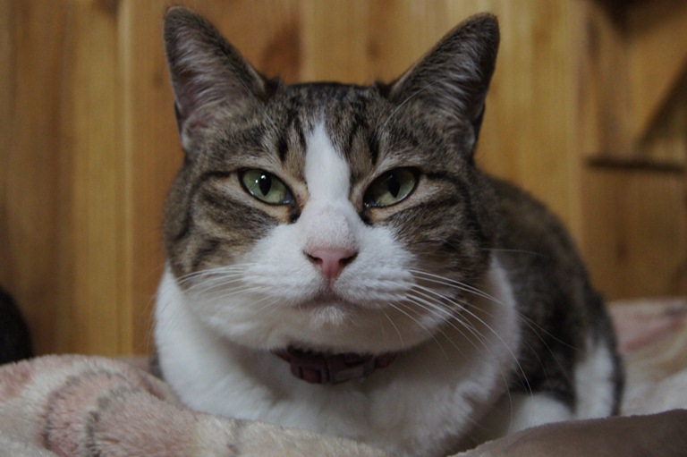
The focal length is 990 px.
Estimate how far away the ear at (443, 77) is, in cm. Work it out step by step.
Edge pixels: (497, 19), (427, 118)
True size ≈ 4.7 cm
Size in the image = √((497 − 427)² + (118 − 19)²) = 121 px
Depth = focal length × true size ÷ size in the image = 990 × 4.7 ÷ 121 = 38.5 cm
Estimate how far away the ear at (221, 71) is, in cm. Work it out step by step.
Edge pixels: (169, 8), (241, 112)
True size ≈ 4.9 cm
Size in the image = √((241 − 169)² + (112 − 8)²) = 126 px
Depth = focal length × true size ÷ size in the image = 990 × 4.9 ÷ 126 = 38.5 cm
